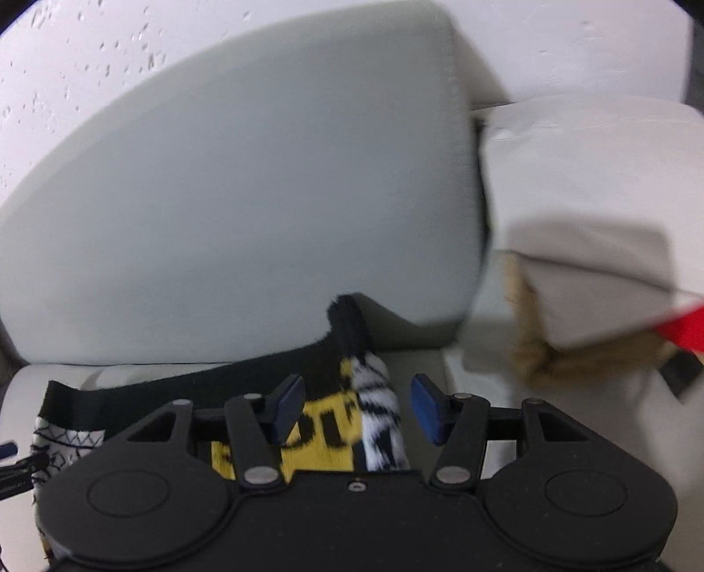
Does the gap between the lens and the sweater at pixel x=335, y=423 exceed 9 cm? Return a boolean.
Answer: true
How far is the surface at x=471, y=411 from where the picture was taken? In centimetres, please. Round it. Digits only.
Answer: 9
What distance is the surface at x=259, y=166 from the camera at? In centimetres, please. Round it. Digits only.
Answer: 20
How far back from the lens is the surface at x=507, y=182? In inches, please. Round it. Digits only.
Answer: 6
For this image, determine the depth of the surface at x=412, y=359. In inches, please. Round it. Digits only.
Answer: 10
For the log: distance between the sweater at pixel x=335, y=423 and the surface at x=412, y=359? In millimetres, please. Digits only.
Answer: 83
